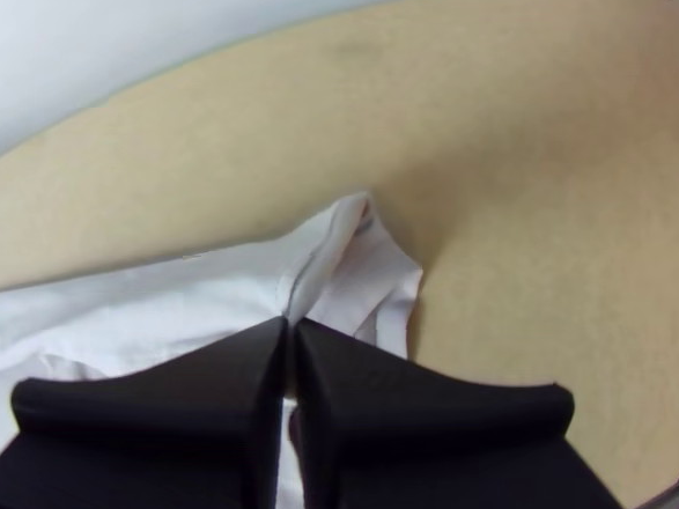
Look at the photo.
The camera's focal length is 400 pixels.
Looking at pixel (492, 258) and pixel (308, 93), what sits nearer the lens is pixel (492, 258).
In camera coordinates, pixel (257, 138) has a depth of 22.8 cm.
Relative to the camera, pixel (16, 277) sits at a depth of 24.6 cm.
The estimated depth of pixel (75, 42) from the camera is 23.9 cm.
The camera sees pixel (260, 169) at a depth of 22.2 cm.
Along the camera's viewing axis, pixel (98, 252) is 23.2 cm out.
